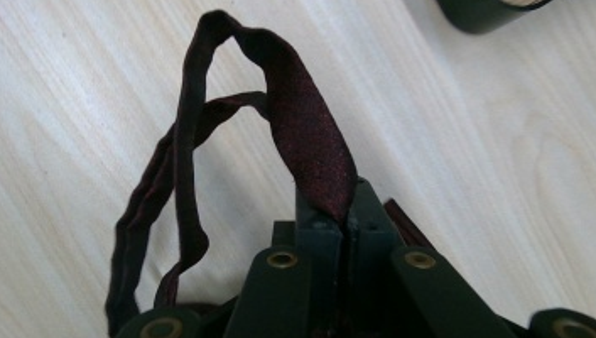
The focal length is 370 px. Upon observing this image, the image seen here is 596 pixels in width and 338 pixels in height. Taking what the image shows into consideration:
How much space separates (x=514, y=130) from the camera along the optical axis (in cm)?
17.5

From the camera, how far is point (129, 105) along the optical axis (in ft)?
0.513

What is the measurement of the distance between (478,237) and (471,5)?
0.103m

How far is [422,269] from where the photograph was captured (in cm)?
7.1

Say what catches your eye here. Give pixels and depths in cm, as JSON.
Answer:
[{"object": "dark maroon strap", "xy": [311, 136], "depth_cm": 9.5}]

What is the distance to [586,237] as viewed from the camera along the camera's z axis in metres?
0.179

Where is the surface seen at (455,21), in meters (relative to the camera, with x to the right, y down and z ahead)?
(0.072, -0.068, 0.169)

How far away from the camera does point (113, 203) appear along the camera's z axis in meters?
0.155

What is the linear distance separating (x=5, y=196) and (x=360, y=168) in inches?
5.97

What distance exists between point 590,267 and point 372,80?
0.143 meters

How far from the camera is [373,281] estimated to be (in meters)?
0.080

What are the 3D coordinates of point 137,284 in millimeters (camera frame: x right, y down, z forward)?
(-70, 50, 156)

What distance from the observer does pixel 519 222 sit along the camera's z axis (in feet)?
0.576

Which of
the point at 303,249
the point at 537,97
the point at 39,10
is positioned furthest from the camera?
the point at 537,97

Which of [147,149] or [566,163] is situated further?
[566,163]

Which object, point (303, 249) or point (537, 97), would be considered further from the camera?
point (537, 97)

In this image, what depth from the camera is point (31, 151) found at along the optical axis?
15.2cm

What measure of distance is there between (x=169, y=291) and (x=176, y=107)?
0.079 meters
